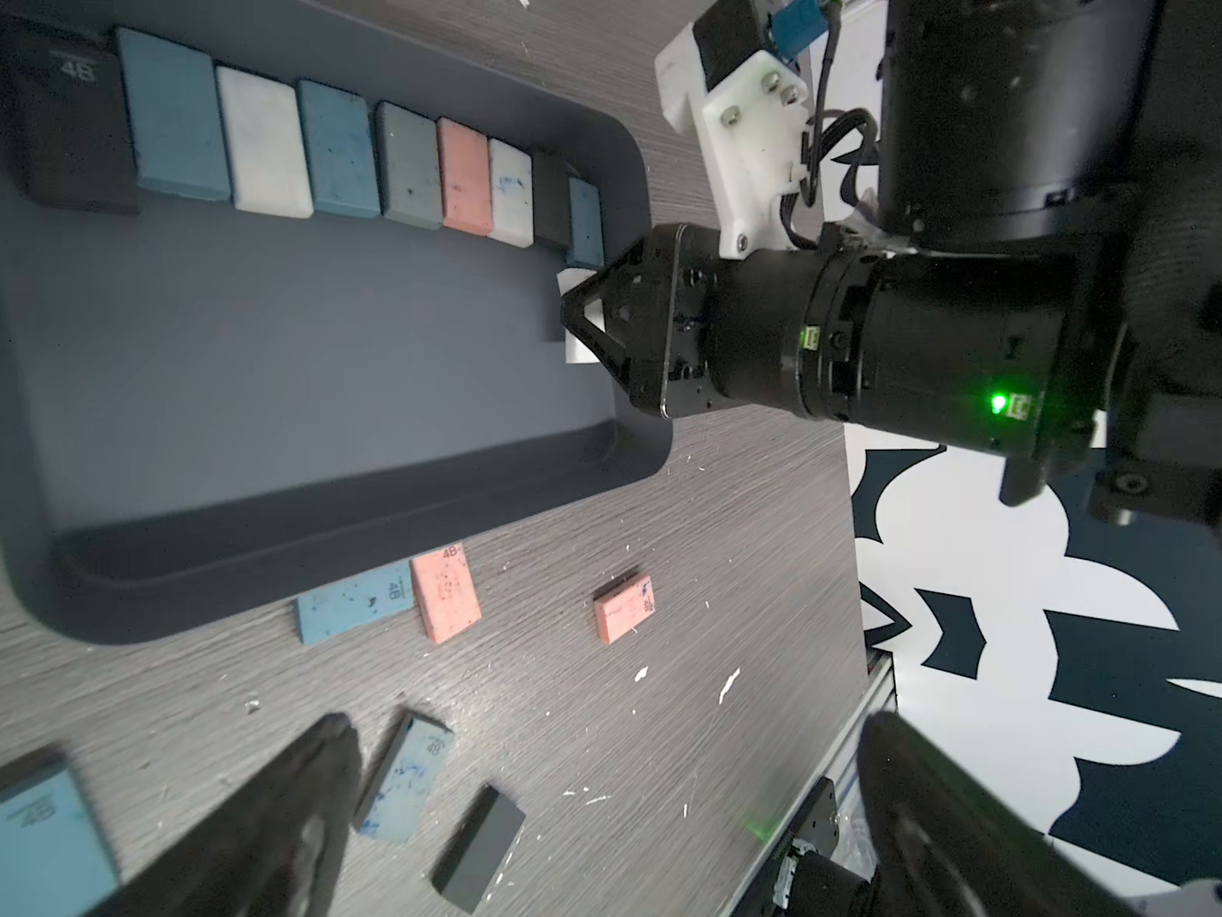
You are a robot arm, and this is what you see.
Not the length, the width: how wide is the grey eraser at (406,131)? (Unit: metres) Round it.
About 0.03 m.
